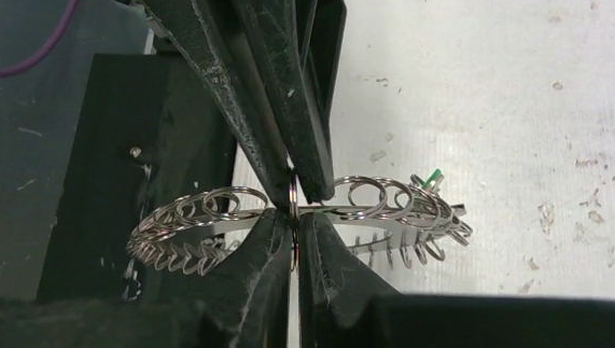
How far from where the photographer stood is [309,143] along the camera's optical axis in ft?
0.417

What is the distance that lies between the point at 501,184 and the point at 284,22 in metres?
0.263

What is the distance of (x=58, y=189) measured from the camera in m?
0.370

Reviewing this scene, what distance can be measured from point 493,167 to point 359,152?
9.7 centimetres

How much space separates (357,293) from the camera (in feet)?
0.271

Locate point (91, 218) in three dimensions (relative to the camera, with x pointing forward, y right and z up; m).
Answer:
(0.359, -0.167, -0.034)

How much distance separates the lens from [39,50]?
16.12 inches

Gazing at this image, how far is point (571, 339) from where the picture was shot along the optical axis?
0.107 feet

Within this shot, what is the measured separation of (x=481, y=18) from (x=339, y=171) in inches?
6.67

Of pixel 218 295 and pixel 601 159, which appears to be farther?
pixel 601 159

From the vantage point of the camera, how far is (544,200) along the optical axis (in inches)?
12.87

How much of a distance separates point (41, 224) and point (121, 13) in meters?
0.194

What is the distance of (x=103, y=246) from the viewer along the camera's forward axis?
35.2 cm

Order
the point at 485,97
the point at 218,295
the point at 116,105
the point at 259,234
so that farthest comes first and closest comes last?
the point at 116,105
the point at 485,97
the point at 259,234
the point at 218,295

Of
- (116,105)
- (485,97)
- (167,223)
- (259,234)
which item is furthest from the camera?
(116,105)

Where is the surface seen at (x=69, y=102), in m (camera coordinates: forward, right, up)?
(0.391, -0.202, 0.060)

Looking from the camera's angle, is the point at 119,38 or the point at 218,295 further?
the point at 119,38

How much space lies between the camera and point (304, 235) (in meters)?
0.126

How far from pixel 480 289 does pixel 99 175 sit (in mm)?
296

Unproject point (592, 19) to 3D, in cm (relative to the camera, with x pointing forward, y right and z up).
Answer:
(36.0, 22.2, 12.0)

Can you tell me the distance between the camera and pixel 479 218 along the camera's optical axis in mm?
329

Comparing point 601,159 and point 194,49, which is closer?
point 194,49

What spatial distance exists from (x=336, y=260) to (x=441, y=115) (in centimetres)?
27.6
